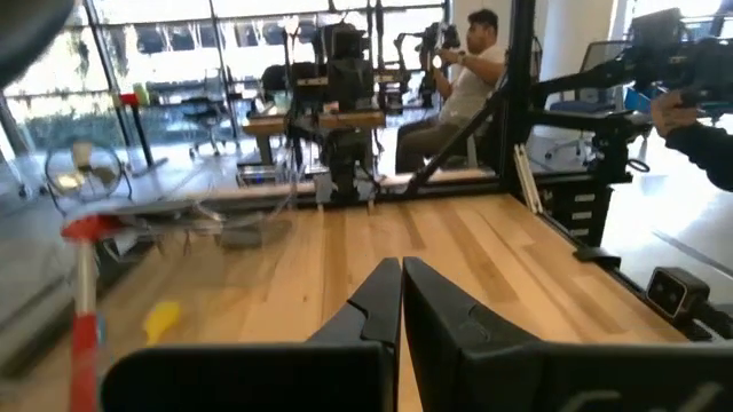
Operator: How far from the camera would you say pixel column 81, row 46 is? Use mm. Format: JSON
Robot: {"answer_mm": 3732}
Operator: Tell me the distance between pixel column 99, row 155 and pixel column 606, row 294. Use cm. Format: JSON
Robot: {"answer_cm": 431.0}
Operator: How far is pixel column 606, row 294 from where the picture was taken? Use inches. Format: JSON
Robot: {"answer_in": 18.5}
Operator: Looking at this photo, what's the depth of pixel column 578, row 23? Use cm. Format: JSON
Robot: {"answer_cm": 344.4}
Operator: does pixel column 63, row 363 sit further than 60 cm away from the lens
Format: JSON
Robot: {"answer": false}
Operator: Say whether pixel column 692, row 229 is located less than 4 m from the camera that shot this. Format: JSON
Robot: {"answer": true}
